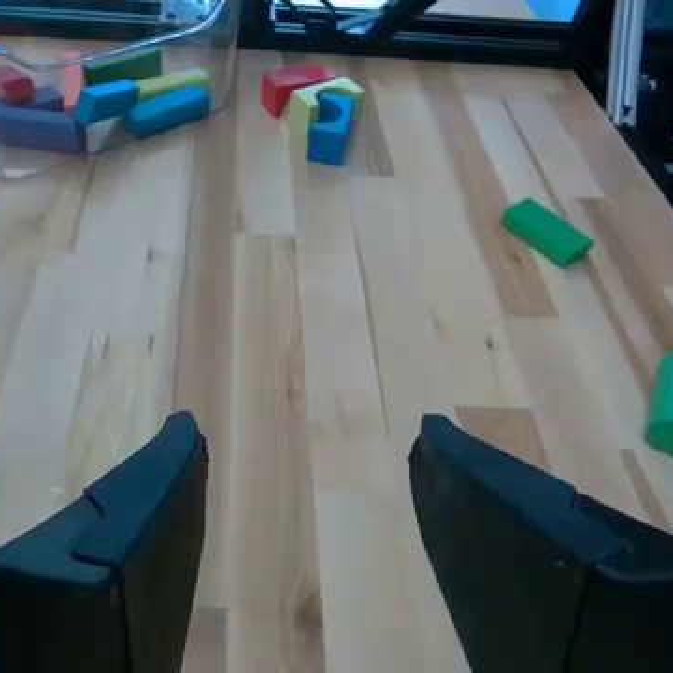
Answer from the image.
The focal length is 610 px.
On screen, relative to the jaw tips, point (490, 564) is lower.
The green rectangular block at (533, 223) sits 16.1 inches from the gripper's fingertips.
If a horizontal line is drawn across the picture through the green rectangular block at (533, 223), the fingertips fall below it.
